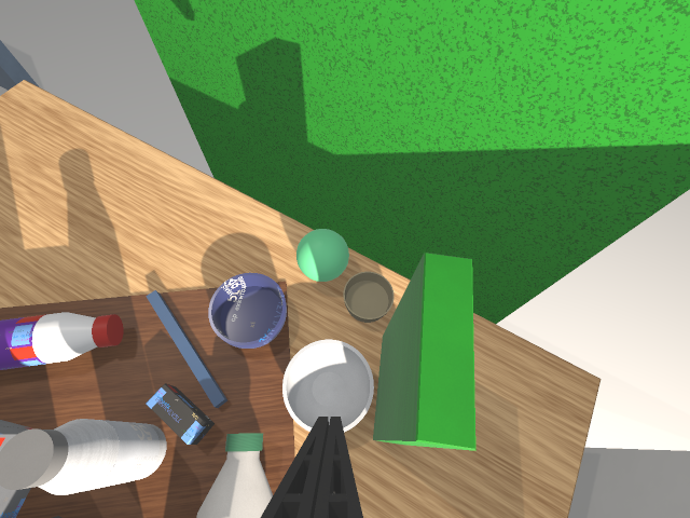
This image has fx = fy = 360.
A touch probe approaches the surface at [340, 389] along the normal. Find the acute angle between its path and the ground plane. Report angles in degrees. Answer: 87
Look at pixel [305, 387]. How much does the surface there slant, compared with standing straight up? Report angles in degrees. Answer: 57
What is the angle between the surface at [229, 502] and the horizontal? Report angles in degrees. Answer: 27
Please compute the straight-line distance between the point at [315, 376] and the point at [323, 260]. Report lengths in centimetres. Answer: 11.4
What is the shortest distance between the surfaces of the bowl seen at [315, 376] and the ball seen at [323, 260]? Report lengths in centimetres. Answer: 6.4
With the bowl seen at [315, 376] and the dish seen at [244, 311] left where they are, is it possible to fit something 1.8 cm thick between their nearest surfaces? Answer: Yep
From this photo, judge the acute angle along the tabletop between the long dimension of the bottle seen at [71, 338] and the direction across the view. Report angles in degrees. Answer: 9
